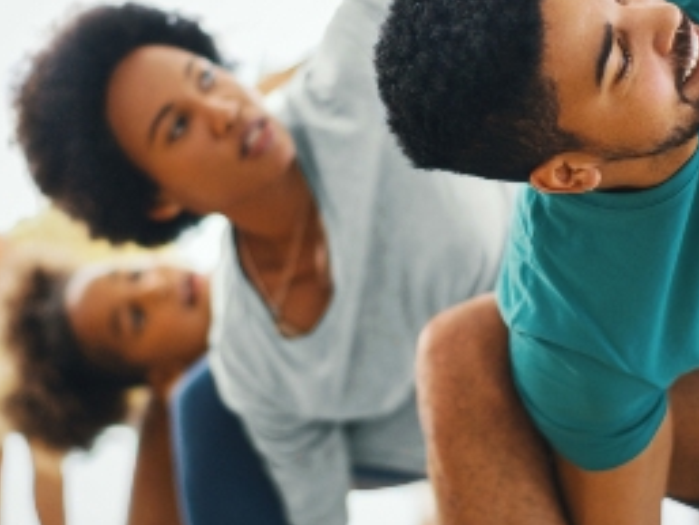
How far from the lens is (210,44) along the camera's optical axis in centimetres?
242

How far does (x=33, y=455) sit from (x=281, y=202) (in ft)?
3.03

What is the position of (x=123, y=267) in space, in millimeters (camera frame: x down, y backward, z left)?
(8, -2607, 330)

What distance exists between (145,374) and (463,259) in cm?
74

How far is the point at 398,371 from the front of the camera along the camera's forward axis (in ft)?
6.77

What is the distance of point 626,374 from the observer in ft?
4.68

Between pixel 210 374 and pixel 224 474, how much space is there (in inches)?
5.7

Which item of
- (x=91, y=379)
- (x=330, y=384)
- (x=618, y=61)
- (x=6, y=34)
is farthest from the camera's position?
(x=6, y=34)

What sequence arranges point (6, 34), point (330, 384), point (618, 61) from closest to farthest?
point (618, 61) → point (330, 384) → point (6, 34)

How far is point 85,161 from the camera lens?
2257 mm

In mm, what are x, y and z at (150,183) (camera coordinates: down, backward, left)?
(-100, -2264, 252)

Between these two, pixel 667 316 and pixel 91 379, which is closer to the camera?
pixel 667 316

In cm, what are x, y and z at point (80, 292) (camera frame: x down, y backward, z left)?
(4, -263, 40)

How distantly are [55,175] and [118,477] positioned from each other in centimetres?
231

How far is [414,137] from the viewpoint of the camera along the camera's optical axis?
1382 millimetres

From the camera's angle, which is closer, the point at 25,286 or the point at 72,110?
the point at 72,110

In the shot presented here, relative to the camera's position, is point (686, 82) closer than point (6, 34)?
Yes

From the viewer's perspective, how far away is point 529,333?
1.47 m

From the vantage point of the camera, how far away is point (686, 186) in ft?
4.56

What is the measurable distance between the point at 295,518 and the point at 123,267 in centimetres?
69

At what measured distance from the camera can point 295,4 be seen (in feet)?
16.8

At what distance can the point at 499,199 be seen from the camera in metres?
2.17

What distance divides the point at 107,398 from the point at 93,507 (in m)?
1.49
